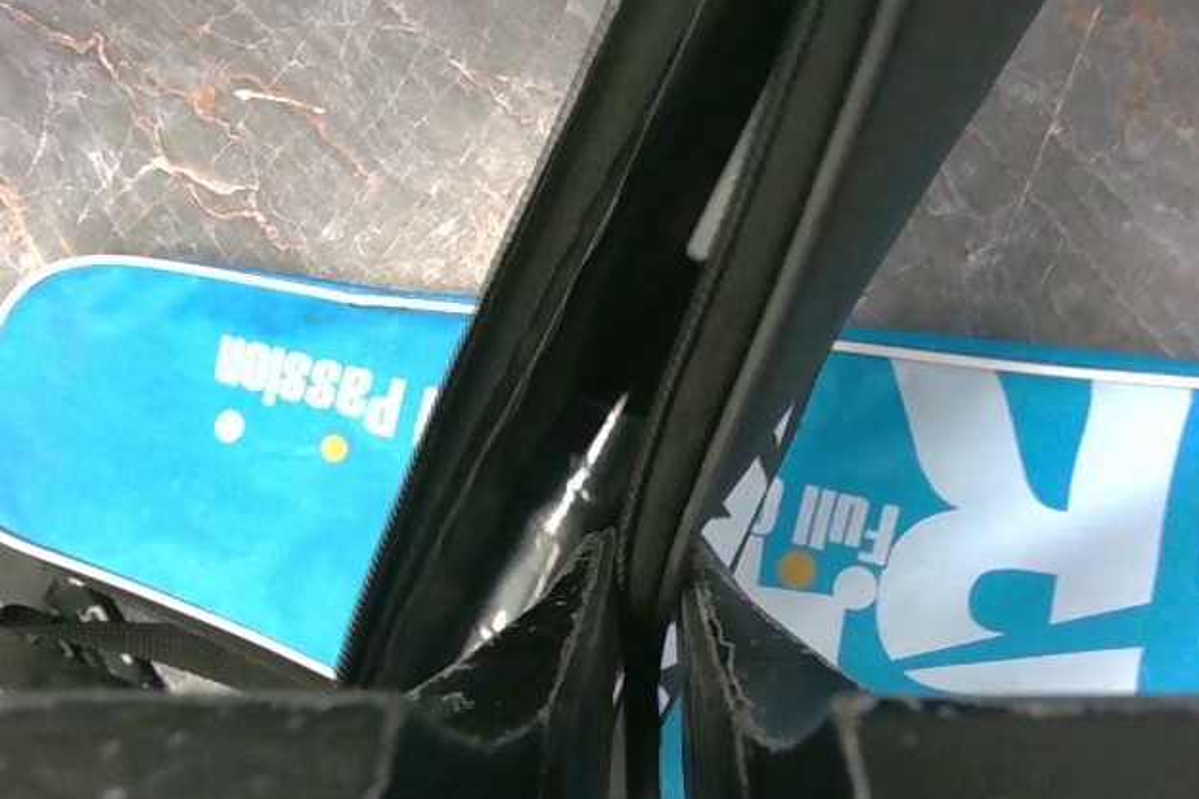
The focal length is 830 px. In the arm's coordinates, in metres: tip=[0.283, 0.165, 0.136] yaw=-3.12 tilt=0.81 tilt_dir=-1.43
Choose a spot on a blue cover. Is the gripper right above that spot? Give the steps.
Blue cover: at (1056, 520)
Going straight down, the gripper lands at: (645, 548)
Error right in the image ≈ 0.109 m
Error up in the image ≈ -0.011 m, after correcting for the viewing angle (in raw pixels, the point is above the landing spot)
Image right, in the arm's axes = (cos(yaw), sin(yaw)) = (cos(-3.12), sin(-3.12)) = (-1.000, -0.022)
Image up, in the arm's axes = (-sin(yaw), cos(yaw)) = (0.022, -1.000)
Move = error right × image right + error up × image up = 0.109 × (-1.000, -0.022) + (-0.011) × (0.022, -1.000) = (-0.109, 0.009) m
New position = tip + move = (0.283, 0.165) + (-0.109, 0.009) = (0.174, 0.174) m
Length of the move = √((-0.109)² + 0.009²) = 0.109 m
Lined up (within 0.02 m)? 0.109 ≥ 0.02, so no
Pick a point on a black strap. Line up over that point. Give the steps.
Black strap: at (159, 642)
Going straight down, the gripper lands at: (645, 548)
Error right in the image ≈ -0.198 m
Error up in the image ≈ -0.065 m
Image right, in the arm's axes = (cos(yaw), sin(yaw)) = (cos(-3.12), sin(-3.12)) = (-1.000, -0.022)
Image up, in the arm's axes = (-sin(yaw), cos(yaw)) = (0.022, -1.000)
Move = error right × image right + error up × image up = -0.198 × (-1.000, -0.022) + (-0.065) × (0.022, -1.000) = (0.197, 0.069) m
New position = tip + move = (0.283, 0.165) + (0.197, 0.069) = (0.480, 0.234) m
Length of the move = √(0.197² + 0.069²) = 0.209 m
Lined up to begin with (within 0.02 m)? 0.209 ≥ 0.02, so no
